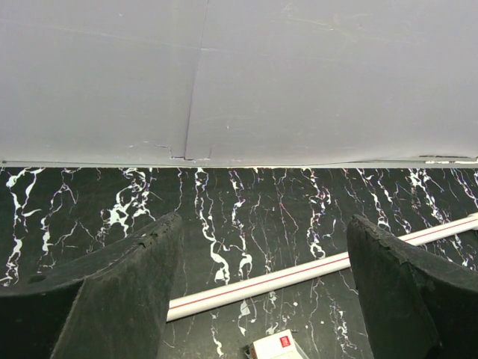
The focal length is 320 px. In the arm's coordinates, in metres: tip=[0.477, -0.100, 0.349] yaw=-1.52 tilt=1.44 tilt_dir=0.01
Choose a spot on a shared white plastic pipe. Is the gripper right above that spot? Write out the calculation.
Shared white plastic pipe: at (185, 306)
Going straight down, the gripper lands at: (194, 328)
Error right in the picture ≈ -0.017 m
Error up in the picture ≈ 0.024 m
Picture right, in the arm's axes = (cos(yaw), sin(yaw)) = (cos(-1.52), sin(-1.52)) = (0.051, -0.999)
Picture up, in the arm's axes = (-sin(yaw), cos(yaw)) = (0.999, 0.051)
Move = error right × picture right + error up × picture up = -0.017 × (0.051, -0.999) + 0.024 × (0.999, 0.051) = (0.023, 0.018) m
Goal = tip + move = (0.477, -0.100) + (0.023, 0.018) = (0.500, -0.082) m
Length of the move = √(0.023² + 0.018²) = 0.029 m
Lined up (within 0.02 m)? 0.029 ≥ 0.02, so no
